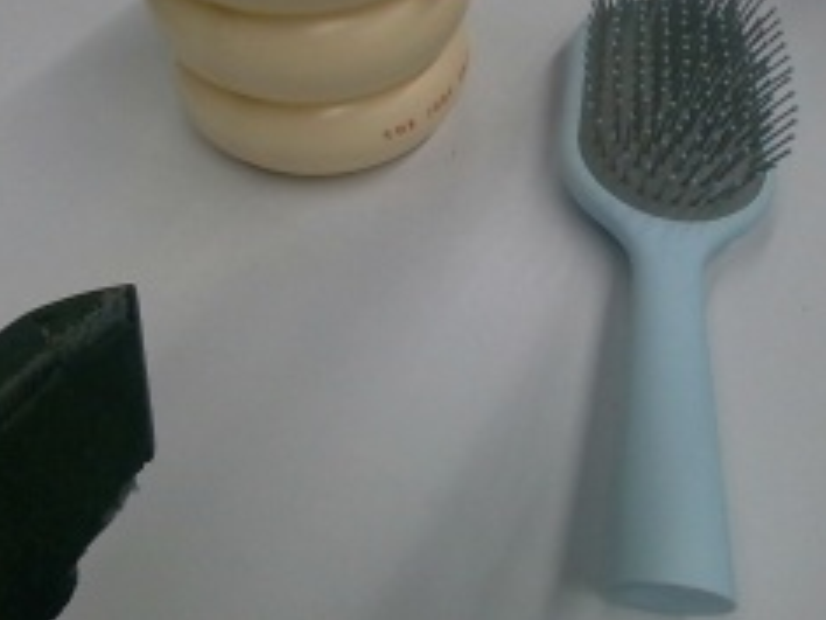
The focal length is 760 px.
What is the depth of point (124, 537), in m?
0.193
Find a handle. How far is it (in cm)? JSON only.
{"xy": [670, 544], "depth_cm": 16.9}
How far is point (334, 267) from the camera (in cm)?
24.3
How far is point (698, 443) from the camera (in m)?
0.187
